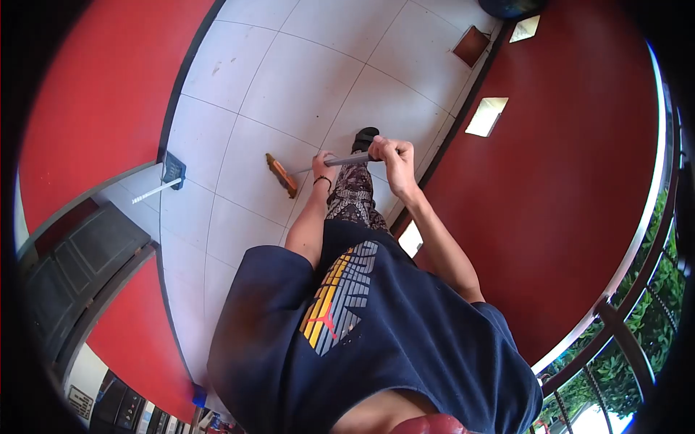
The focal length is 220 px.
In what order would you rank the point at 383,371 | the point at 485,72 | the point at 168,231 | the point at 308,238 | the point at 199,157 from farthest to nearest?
the point at 168,231, the point at 199,157, the point at 485,72, the point at 308,238, the point at 383,371

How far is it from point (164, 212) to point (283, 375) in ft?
7.025

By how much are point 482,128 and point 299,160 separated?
112.7 centimetres

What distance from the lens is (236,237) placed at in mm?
1552

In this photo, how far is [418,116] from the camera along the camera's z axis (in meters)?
1.228

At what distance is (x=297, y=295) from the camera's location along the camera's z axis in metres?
0.249

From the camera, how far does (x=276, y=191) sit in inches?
54.49

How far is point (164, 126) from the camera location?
1113 mm

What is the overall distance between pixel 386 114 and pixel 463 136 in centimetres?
48.1

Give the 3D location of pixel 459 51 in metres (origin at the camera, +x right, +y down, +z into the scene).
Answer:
(0.694, -1.100, 1.036)

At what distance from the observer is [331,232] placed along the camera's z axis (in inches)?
22.91

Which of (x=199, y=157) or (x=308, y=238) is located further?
(x=199, y=157)

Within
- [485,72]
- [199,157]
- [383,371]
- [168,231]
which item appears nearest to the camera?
[383,371]

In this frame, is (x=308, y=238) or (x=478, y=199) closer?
(x=308, y=238)

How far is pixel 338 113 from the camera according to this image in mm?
1223

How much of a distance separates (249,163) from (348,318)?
136.2cm

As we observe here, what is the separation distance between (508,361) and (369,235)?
47.5 centimetres

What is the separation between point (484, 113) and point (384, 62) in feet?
2.195

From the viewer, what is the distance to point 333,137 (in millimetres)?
1266

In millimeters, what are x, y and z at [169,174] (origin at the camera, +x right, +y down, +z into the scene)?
(-1513, -350, 1312)

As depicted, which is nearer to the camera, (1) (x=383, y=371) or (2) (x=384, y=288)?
(1) (x=383, y=371)

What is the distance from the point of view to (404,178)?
13.91 inches

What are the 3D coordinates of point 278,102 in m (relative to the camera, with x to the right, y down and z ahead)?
(-0.464, -0.704, 1.164)
